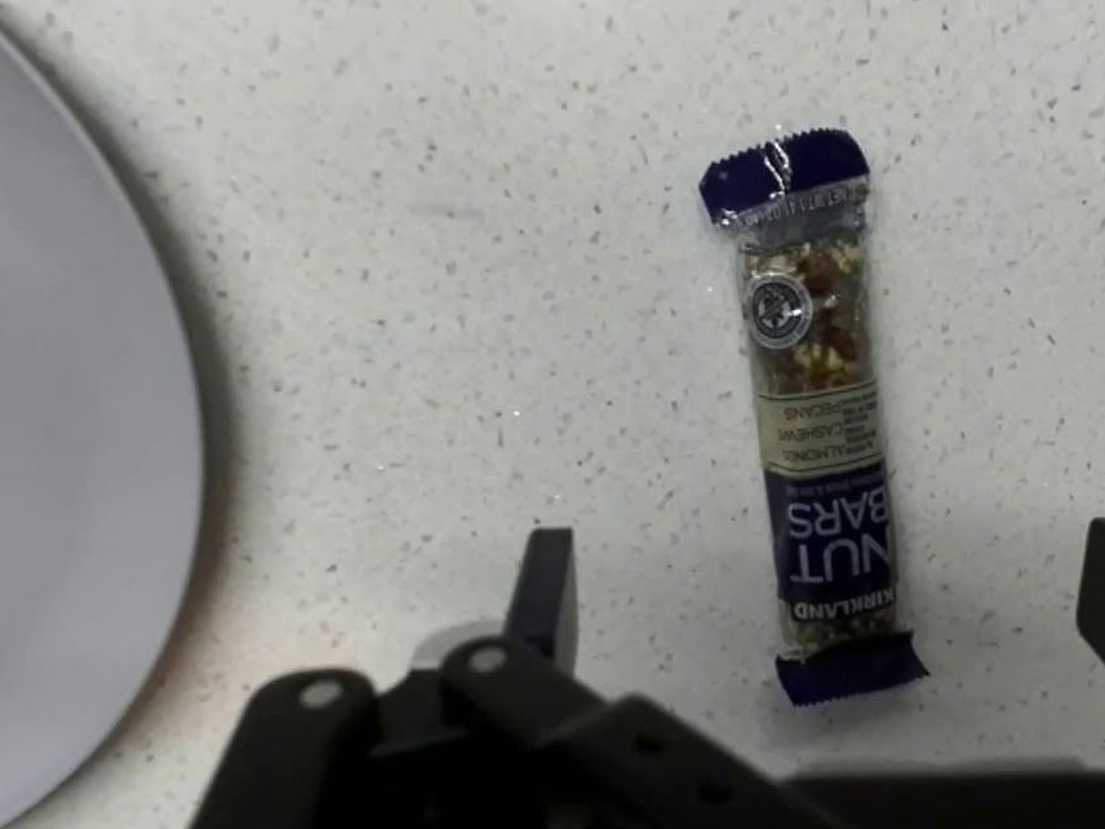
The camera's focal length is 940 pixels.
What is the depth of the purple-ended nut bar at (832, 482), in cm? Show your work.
True span ~ 16.1 cm
Edges: (777, 138), (867, 692)
Span in the image = sqrt((867 - 777)**2 + (692 - 138)**2) = 561 px
Distance from the camera = focal length * true span / span in the image = 940 * 16.1 / 561 = 27.0 cm
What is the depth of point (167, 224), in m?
0.242
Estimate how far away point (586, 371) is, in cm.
26.6
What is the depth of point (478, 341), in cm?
26.0
